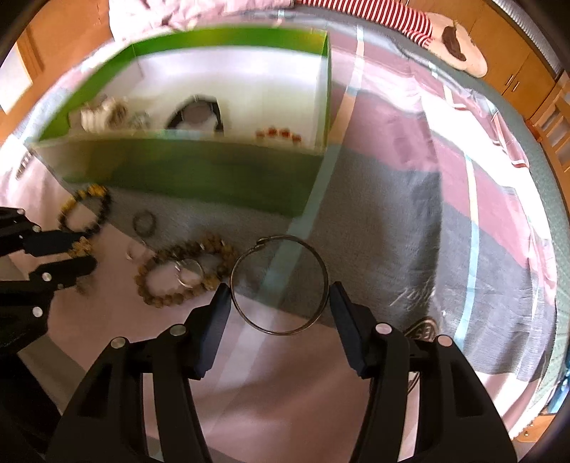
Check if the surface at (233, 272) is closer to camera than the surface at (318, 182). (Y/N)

Y.

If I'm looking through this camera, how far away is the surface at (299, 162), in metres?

0.104 m.

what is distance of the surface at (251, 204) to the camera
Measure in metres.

0.153 m.

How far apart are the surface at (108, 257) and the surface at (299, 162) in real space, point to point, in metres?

0.164 m.

